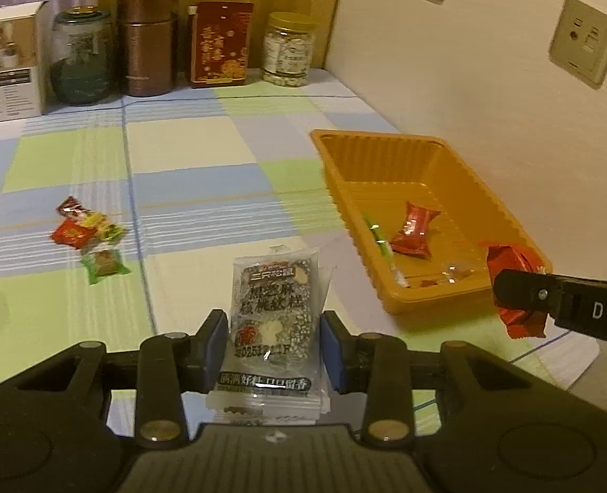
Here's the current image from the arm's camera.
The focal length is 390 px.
From where the picture was taken, the surface at (338, 5) is about 76.1cm away.
The surface at (578, 202) is at a depth of 40.4cm.
The camera sees the surface at (253, 281) at a depth of 16.8cm.
In this image, the depth of the surface at (370, 247) is roughly 34.6cm.
